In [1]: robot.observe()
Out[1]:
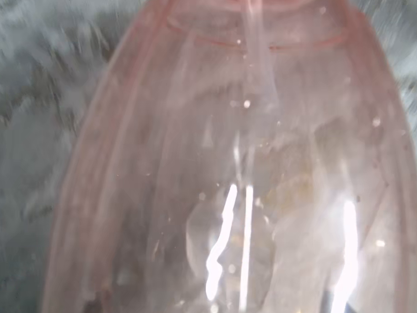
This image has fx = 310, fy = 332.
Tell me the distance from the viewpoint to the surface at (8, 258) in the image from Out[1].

Close to 0.186m.

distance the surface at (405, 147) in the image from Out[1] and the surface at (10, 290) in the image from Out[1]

I'd say 0.248m.

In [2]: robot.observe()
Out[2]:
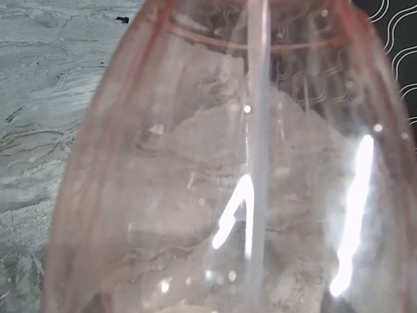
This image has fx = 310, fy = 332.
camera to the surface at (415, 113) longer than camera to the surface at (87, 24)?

Yes.

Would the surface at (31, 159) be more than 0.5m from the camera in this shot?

No.

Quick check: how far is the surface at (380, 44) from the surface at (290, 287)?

roughly 0.460m

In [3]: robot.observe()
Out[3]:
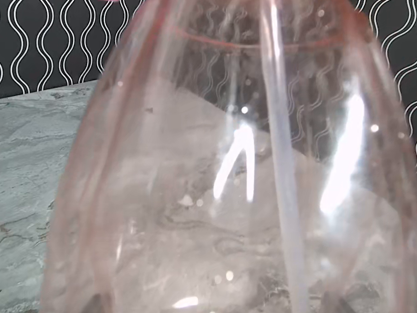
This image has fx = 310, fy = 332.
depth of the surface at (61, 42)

Maybe 0.483m.

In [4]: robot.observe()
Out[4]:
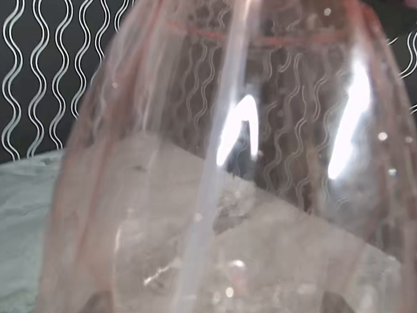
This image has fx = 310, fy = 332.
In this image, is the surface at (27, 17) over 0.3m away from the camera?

Yes.

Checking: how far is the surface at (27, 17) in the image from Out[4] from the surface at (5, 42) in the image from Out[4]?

They're about 0.045m apart.

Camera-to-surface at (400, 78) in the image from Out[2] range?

0.500m, roughly.

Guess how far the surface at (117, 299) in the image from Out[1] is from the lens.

The camera is 0.153m from the surface at (117, 299) in the image from Out[1].

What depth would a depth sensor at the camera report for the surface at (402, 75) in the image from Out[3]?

The camera is 0.497m from the surface at (402, 75) in the image from Out[3].

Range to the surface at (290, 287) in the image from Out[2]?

About 0.185m from the camera.

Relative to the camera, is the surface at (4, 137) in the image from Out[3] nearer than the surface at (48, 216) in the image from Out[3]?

No.

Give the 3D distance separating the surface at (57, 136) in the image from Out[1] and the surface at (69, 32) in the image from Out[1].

Looks like 0.066m.

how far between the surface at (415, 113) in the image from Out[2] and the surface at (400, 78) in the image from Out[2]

Estimated: 0.064m.

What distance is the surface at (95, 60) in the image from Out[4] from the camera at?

Somewhere near 0.552m.

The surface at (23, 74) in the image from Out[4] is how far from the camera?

I'd estimate 0.456m.

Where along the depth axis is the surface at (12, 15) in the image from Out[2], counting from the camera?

It's roughly 0.399m from the lens.

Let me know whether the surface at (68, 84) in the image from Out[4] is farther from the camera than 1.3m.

No.

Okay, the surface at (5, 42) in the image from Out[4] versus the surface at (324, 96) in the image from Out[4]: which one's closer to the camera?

The surface at (324, 96) in the image from Out[4] is nearer the lens.

